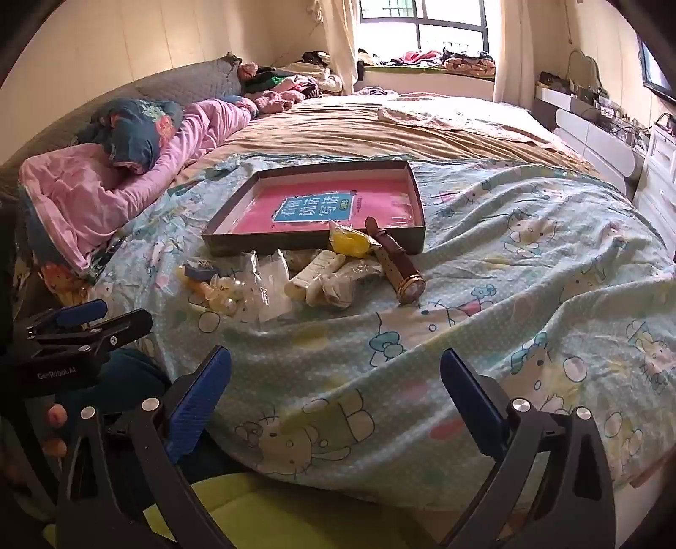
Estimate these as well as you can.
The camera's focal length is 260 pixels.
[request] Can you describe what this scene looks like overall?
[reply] This is a bedroom with a large bed covered by a light blue cartoon-print sheet. A shallow box with a pink inside sits on the bed, with a row of small items in front of it. Clothes and bedding are piled around, and there is a bright window at the back.
[request] What distance separates the point near (x=199, y=270) from point (x=166, y=202) in m?
[reply] Best guess: 0.449 metres.
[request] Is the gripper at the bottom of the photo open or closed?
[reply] The gripper is open.
[request] How much distance separates the camera from the point near (x=199, y=270) in m?
[reply] About 0.286 metres.
[request] In this picture, how far from the camera is the point near (x=397, y=257) in m?
[reply] That's 0.244 metres.
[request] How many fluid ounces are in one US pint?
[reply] 16 US fluid ounces
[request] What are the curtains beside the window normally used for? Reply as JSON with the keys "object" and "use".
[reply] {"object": "curtains", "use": "blocking light and giving privacy"}
